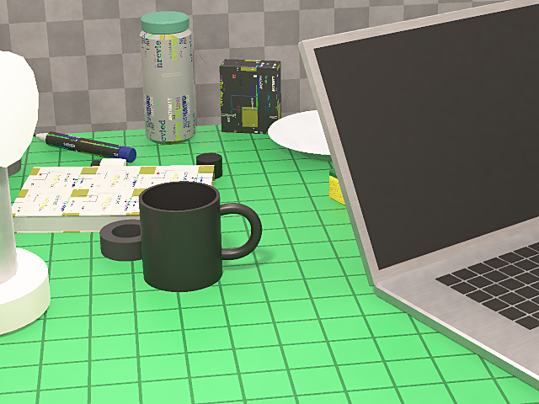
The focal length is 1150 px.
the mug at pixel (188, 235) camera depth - 99.0 cm
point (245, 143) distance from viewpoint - 136.4 cm
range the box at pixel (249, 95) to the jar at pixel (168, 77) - 10.8 cm
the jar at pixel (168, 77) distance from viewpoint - 132.6 cm
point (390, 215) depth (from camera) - 101.3 cm
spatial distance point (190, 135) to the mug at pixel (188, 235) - 39.4 cm
